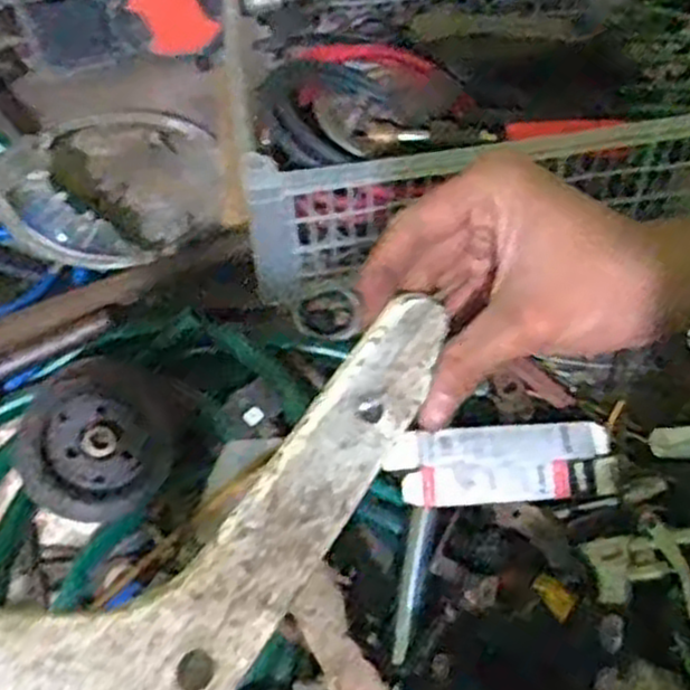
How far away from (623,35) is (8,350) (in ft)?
1.808

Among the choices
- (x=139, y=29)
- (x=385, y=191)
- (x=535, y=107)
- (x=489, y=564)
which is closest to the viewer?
(x=489, y=564)

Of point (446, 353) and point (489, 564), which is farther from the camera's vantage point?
point (489, 564)

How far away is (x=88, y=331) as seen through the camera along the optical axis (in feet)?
2.159

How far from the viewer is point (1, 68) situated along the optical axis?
34.93 inches

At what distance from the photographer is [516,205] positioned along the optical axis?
318mm

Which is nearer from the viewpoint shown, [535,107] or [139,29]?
[535,107]

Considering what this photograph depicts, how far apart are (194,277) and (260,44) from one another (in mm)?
258

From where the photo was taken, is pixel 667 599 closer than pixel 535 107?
Yes

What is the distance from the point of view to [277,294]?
0.719 meters

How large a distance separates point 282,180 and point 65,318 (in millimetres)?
193

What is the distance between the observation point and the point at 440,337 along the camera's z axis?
0.325 meters

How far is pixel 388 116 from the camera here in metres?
0.746

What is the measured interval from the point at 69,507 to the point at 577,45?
0.553m

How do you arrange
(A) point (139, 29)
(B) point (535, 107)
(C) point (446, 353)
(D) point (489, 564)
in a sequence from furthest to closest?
(A) point (139, 29), (B) point (535, 107), (D) point (489, 564), (C) point (446, 353)

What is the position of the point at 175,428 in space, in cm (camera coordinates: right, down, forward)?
(-11.7, 5.5, 63.4)

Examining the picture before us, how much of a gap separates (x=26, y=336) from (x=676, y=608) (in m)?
0.480

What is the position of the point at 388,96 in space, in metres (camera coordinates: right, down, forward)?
(0.038, -0.220, 0.740)

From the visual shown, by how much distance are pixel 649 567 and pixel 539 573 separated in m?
0.071

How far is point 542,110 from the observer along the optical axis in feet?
2.488

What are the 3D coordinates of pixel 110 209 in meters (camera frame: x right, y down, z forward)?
(-0.213, -0.126, 0.801)

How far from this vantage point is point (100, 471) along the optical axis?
63.1 cm

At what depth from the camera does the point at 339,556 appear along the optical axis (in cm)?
63.7
